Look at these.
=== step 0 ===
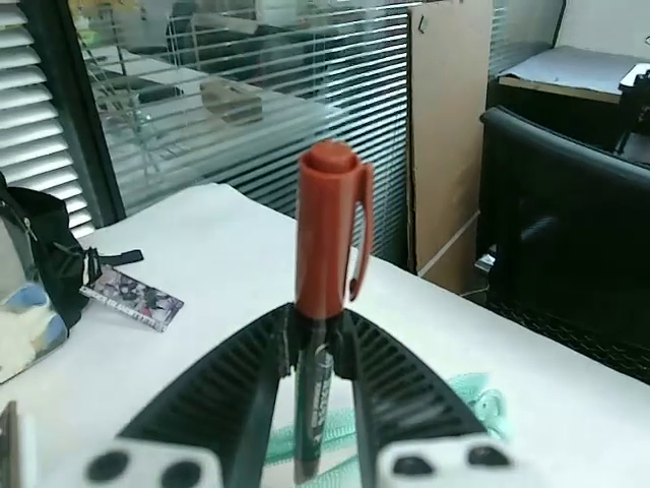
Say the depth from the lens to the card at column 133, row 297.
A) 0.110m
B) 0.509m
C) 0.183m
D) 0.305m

B)

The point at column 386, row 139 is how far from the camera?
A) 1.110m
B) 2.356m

A)

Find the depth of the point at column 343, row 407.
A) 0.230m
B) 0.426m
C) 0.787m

B)

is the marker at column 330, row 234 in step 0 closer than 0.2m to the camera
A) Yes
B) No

A)

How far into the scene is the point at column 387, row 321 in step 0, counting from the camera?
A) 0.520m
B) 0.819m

A)

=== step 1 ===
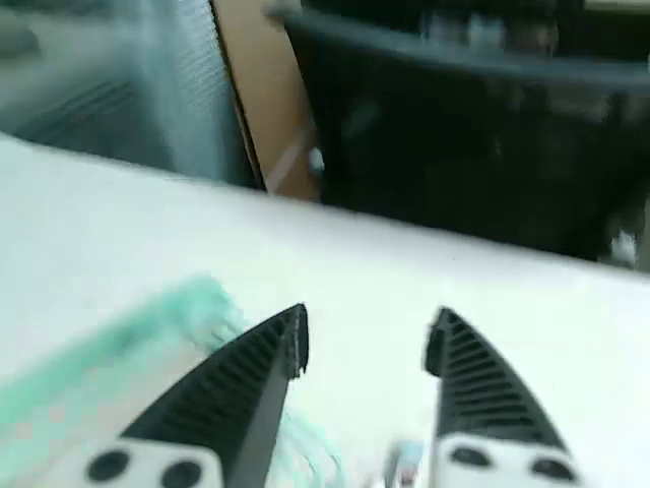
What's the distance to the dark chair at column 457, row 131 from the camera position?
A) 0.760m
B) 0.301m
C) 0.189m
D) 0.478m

D)

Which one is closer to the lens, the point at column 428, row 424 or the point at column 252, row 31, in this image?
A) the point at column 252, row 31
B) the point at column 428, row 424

B)

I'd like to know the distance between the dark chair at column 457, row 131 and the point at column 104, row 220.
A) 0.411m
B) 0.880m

A)

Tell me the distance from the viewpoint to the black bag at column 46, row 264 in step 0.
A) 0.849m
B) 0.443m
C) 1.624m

B)

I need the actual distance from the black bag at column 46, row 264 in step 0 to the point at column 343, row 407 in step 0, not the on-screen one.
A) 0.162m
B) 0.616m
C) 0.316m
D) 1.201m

C)

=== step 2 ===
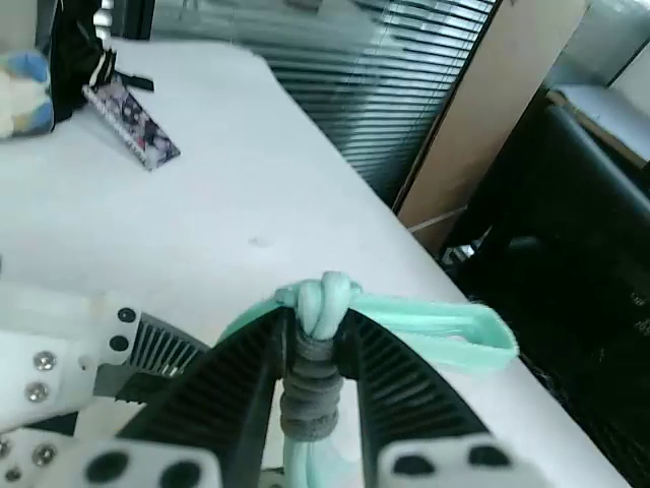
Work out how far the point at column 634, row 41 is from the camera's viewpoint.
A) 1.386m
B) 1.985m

A)

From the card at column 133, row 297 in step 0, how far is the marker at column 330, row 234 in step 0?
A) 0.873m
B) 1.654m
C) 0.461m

C)

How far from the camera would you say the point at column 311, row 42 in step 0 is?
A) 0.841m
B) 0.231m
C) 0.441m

A)

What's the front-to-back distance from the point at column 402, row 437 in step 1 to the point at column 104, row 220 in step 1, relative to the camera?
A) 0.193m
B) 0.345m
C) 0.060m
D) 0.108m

A)

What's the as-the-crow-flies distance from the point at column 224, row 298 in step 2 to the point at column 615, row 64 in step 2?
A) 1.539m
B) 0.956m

A)

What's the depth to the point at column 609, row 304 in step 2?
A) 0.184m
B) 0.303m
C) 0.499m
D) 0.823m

C)

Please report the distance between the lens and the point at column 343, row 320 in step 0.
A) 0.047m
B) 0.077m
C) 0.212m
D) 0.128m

D)

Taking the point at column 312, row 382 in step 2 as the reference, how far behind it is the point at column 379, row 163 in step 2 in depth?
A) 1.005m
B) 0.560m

A)

